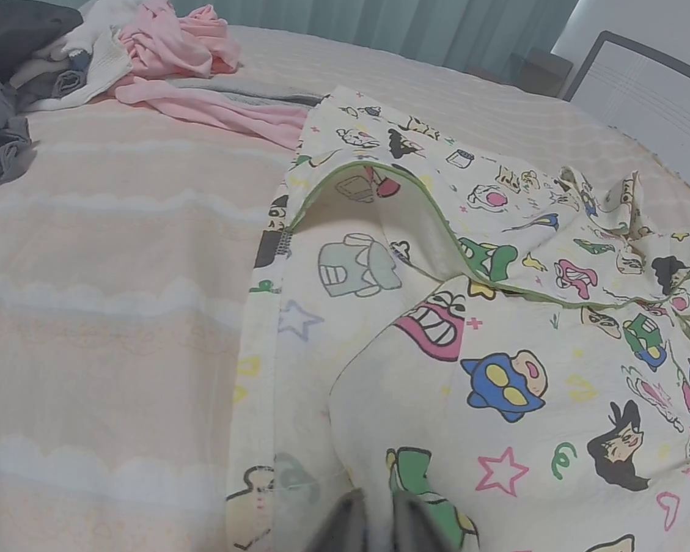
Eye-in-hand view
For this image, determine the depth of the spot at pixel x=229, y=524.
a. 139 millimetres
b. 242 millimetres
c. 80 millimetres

c. 80 millimetres

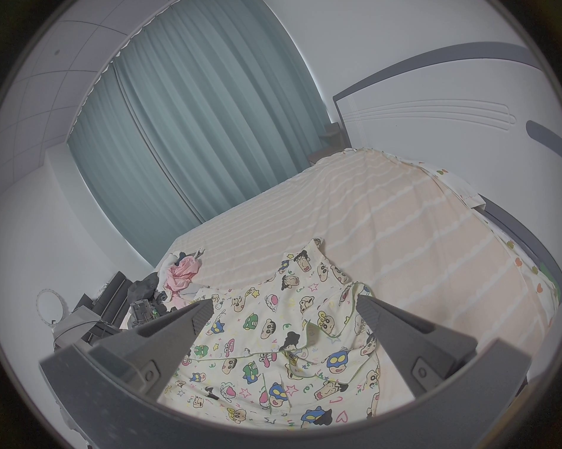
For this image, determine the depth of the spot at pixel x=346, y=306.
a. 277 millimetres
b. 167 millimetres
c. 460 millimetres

a. 277 millimetres

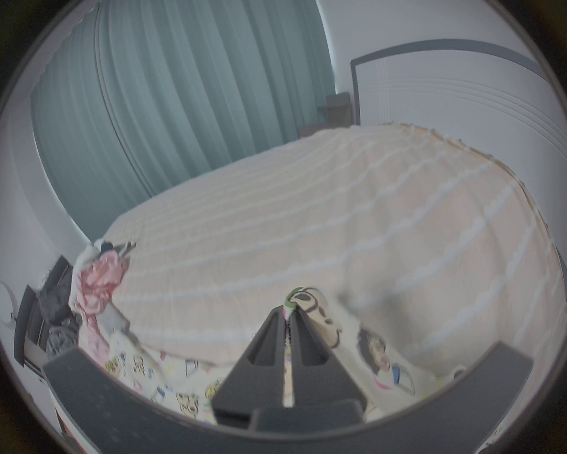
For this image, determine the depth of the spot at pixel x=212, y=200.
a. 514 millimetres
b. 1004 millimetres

a. 514 millimetres

